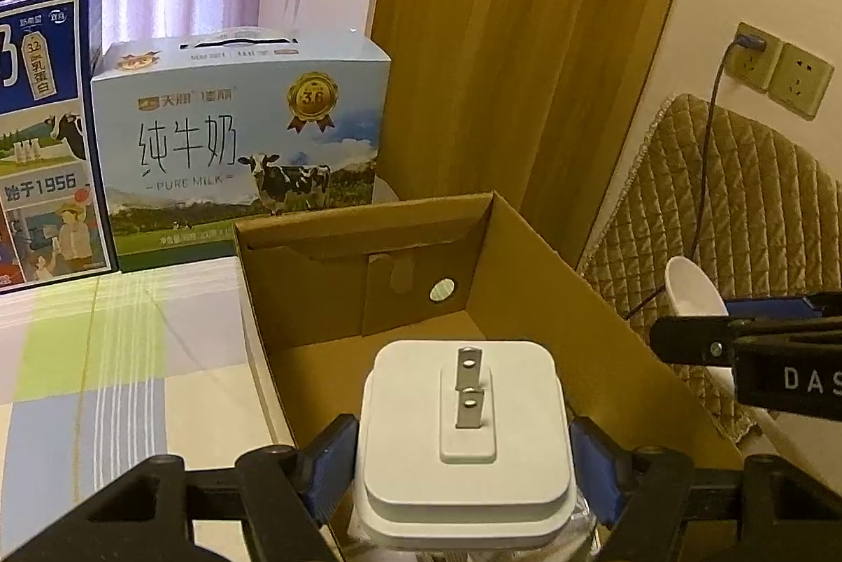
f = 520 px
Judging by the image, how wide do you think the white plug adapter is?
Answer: 0.055m
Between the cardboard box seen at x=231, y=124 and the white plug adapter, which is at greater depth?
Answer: the cardboard box
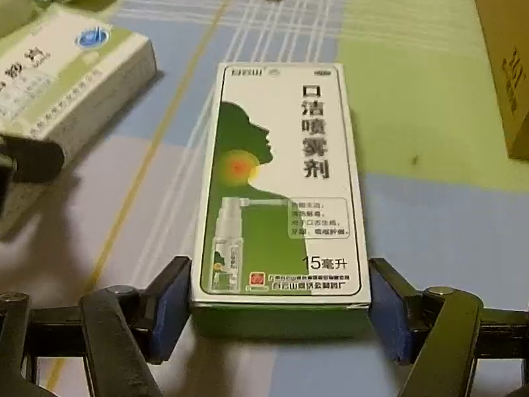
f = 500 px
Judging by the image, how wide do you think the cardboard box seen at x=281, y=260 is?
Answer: 0.048m
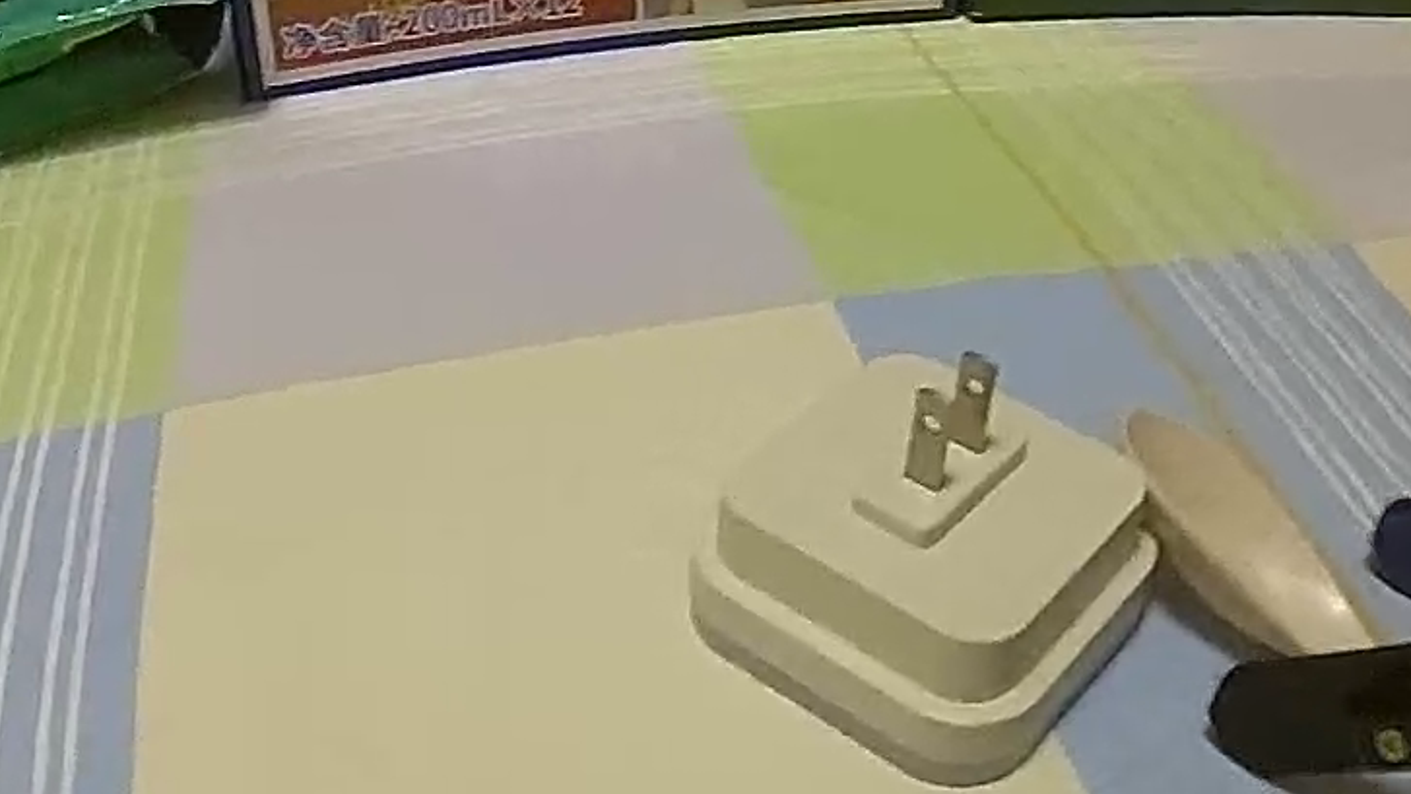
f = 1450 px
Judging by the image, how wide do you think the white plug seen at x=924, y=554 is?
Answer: 0.064m
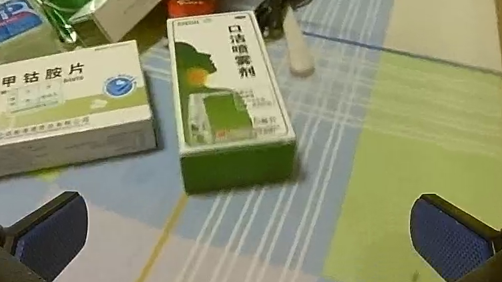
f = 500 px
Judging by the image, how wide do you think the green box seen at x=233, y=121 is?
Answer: 0.054m
